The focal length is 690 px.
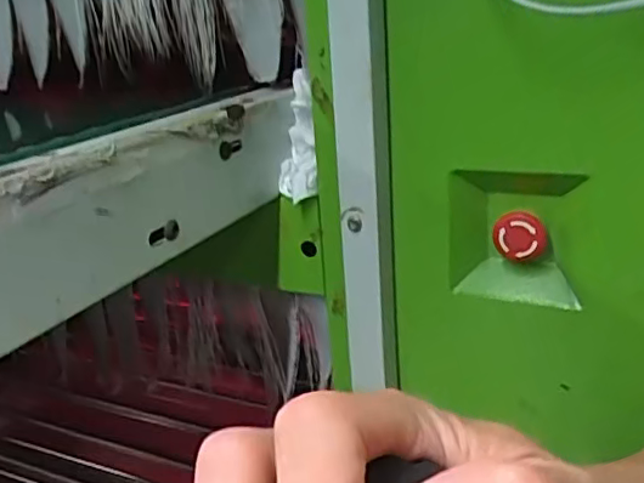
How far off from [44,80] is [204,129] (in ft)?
1.01

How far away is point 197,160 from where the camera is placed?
1.517ft

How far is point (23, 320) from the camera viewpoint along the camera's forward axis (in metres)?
0.35

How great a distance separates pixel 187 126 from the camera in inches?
17.88

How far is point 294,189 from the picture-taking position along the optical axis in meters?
0.57

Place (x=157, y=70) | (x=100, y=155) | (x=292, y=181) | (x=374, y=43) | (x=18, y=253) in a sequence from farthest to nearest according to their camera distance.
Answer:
(x=157, y=70)
(x=292, y=181)
(x=374, y=43)
(x=100, y=155)
(x=18, y=253)

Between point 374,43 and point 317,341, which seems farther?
point 317,341

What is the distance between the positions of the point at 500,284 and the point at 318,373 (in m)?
0.22

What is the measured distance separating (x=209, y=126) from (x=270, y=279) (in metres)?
0.17

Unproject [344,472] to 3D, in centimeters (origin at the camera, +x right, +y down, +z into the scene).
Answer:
(0.5, 5.2, 15.6)

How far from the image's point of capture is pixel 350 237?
52.7 cm

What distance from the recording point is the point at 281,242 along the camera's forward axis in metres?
0.57

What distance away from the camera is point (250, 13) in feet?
1.94

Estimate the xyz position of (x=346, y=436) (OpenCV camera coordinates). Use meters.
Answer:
(0.006, 0.046, 0.162)

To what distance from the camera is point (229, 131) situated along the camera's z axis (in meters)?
0.49

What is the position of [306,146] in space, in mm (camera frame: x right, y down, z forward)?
(-13, -79, 567)

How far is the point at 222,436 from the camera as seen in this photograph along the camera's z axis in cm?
18.0

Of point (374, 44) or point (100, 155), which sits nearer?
point (100, 155)

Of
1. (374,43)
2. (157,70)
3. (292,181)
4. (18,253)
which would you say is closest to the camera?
(18,253)

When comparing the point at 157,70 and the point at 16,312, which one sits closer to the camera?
the point at 16,312

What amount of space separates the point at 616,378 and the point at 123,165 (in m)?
0.38

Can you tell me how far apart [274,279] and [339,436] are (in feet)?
1.42

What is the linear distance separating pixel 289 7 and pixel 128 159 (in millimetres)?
260
